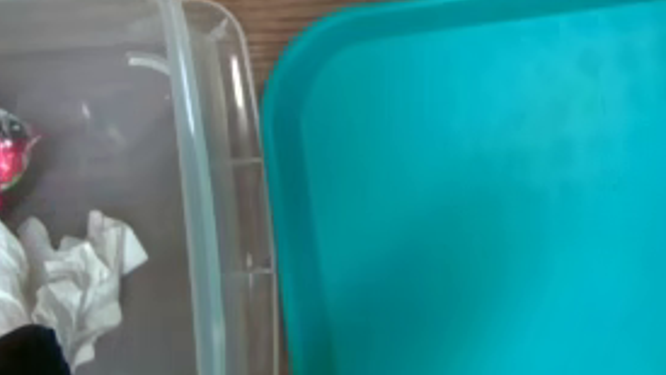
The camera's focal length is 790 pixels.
1. please estimate depth for the spot at (178,214)
13.7 inches.
2. Estimate depth: the spot at (580,102).
13.0 inches.
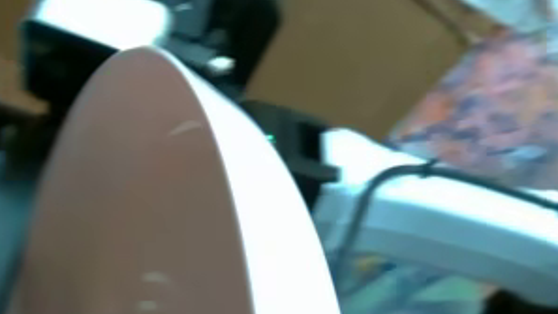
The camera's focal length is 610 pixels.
3. please estimate depth for the spot at (389,128)
37.5 inches.
4. Estimate depth: the spot at (325,172).
12.7 inches.
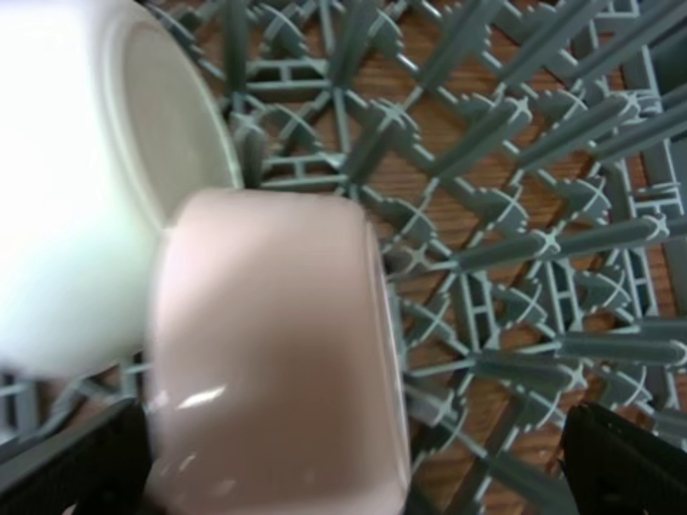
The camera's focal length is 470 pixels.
5. please estimate depth for the spot at (613,199)
10.2 inches.
6. Estimate depth: the spot at (494,168).
10.2 inches.
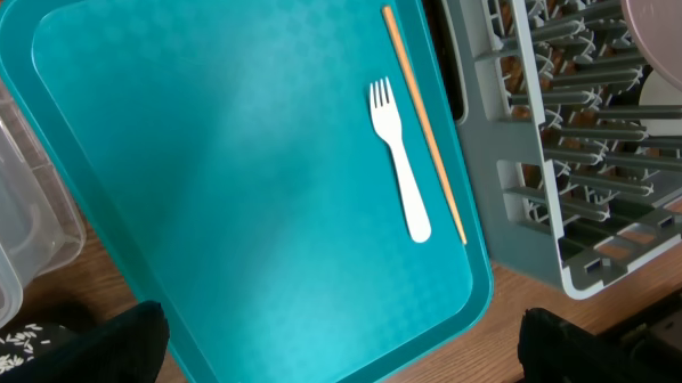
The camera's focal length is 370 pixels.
7. please estimate depth for the spot at (549,49)
13.3 inches.
8. Estimate depth: the spot at (375,62).
12.5 inches.
